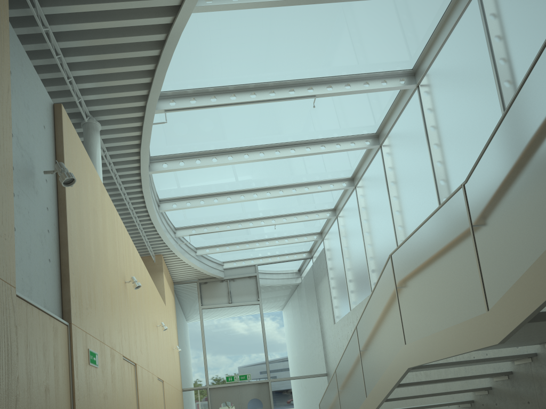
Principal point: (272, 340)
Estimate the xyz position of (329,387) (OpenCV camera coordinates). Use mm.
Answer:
(1029, 880, 8288)

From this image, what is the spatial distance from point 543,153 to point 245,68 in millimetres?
5090

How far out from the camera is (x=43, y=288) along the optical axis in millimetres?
3459

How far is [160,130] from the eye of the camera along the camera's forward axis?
744 centimetres

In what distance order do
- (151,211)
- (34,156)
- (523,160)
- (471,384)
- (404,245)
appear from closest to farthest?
(523,160) < (34,156) < (404,245) < (471,384) < (151,211)

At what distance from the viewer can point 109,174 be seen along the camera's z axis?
299 inches

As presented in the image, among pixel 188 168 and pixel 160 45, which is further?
pixel 188 168

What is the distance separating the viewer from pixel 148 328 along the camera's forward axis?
8.23m

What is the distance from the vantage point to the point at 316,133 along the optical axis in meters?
8.40

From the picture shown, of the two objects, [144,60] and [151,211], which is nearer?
[144,60]

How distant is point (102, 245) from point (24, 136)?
6.23 ft

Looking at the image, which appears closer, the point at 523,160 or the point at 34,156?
the point at 523,160

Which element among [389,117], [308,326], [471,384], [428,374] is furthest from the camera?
[308,326]

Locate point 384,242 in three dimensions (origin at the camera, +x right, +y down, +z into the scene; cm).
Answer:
(225, -197, 915)

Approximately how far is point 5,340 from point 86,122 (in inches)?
180

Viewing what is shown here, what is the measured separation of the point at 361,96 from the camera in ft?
24.7

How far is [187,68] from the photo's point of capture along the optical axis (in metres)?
6.21

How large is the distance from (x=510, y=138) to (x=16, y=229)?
329 centimetres

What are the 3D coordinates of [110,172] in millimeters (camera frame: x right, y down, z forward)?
(-2576, -2663, 7187)

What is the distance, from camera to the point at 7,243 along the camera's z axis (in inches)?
107

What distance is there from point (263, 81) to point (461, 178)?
3.22m

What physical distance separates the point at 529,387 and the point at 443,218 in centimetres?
262

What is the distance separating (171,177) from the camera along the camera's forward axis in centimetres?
904
